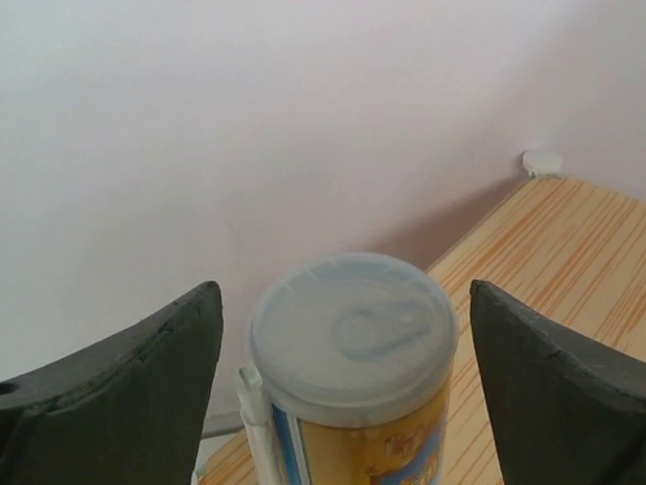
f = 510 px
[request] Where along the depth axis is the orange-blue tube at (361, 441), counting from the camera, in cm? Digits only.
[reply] 14.3
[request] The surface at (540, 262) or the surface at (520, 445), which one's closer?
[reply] surface at (520, 445)
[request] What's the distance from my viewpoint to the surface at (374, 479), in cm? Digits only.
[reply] 15.6
